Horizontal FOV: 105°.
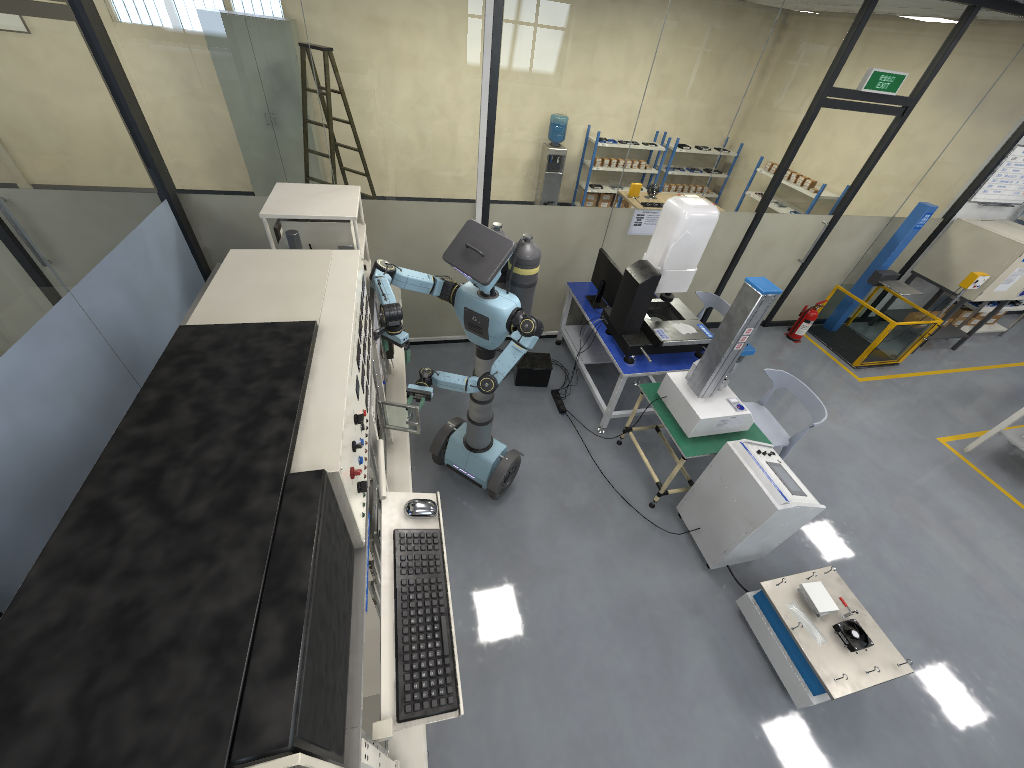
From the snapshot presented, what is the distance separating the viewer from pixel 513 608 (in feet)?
7.25

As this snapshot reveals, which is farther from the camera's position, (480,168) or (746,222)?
(746,222)

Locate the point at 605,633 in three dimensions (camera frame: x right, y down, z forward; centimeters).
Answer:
(51.3, 136.8, 217.0)

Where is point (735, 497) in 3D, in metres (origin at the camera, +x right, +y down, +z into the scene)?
(1.229, 0.624, 2.177)

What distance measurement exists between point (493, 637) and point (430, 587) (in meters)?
1.31

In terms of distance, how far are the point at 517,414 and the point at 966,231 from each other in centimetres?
510.3

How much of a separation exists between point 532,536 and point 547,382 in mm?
1398

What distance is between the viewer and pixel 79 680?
0.47m

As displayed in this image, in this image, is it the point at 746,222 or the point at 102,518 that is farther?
the point at 746,222

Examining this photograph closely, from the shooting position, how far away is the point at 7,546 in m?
1.39

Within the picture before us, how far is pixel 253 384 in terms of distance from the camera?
828mm

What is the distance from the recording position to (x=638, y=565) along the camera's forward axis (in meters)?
2.47

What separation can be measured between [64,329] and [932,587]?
4.97m

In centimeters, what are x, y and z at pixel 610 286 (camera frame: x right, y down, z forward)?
(79.5, -78.7, 319.6)

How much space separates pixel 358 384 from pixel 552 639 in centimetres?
185.7

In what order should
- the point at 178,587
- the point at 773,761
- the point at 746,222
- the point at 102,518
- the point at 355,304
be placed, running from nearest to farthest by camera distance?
the point at 178,587
the point at 102,518
the point at 355,304
the point at 773,761
the point at 746,222

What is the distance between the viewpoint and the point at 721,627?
7.410ft

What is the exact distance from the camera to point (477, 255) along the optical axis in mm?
1590

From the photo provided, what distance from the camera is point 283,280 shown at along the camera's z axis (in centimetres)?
114.9

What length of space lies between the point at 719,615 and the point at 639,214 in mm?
3001

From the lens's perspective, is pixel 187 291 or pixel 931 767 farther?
pixel 187 291

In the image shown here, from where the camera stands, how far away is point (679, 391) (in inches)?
96.29

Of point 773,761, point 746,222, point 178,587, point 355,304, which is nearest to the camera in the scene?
point 178,587
